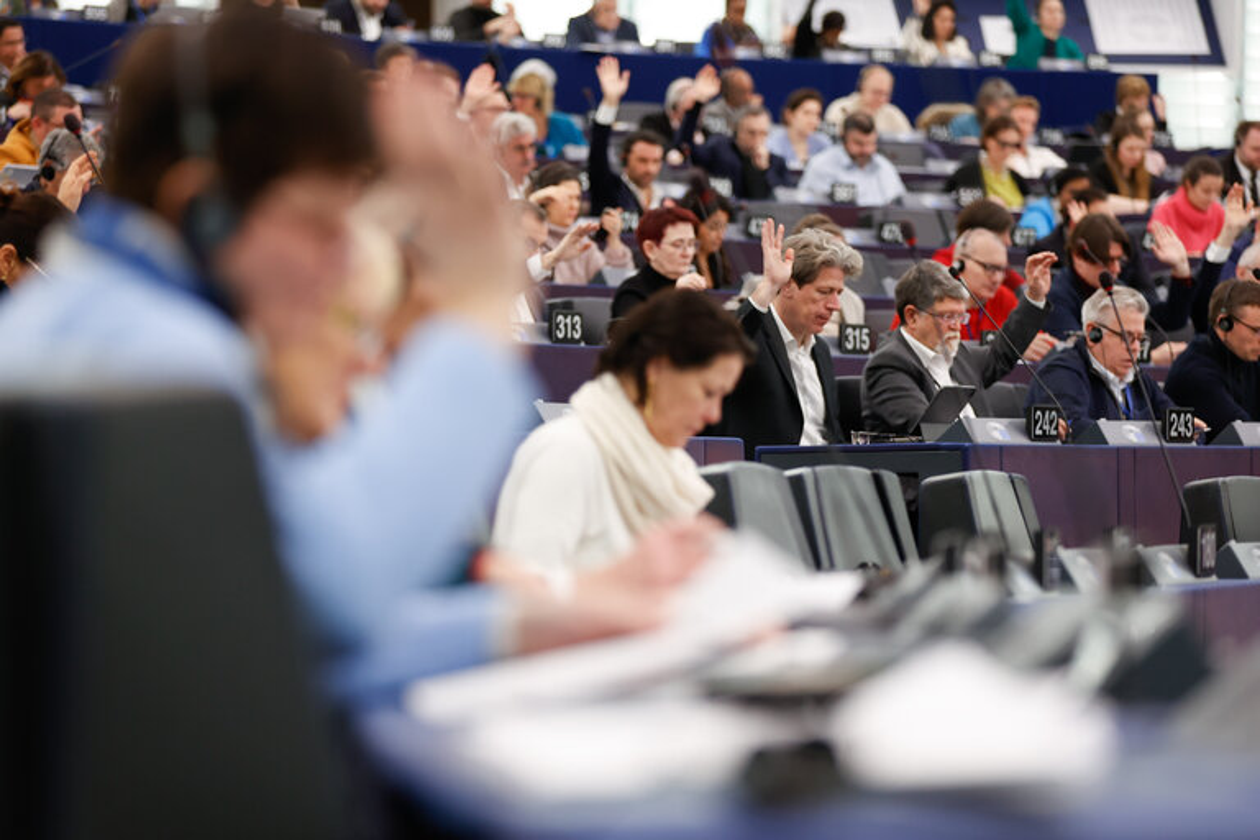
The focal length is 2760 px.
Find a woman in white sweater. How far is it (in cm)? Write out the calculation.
Pixel: (622, 442)
Opposite edges: (530, 566), (721, 307)
Span in the image = sqrt((721 - 530)^2 + (566 - 307)^2) = 322 px
Real span: about 55.3 cm
Depth = focal length * real span / span in the image = 2760 * 55.3 / 322 = 474.0 cm
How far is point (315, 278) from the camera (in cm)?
342.3
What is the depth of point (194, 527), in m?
3.223
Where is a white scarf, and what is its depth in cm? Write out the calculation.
Pixel: (639, 458)
Opposite edges: (584, 384), (680, 515)
Span in the image = sqrt((680 - 584)^2 + (515 - 384)^2) = 162 px
Real span: about 27.9 cm
Depth = focal length * real span / span in the image = 2760 * 27.9 / 162 = 475.3 cm
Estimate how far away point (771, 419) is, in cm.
683.9
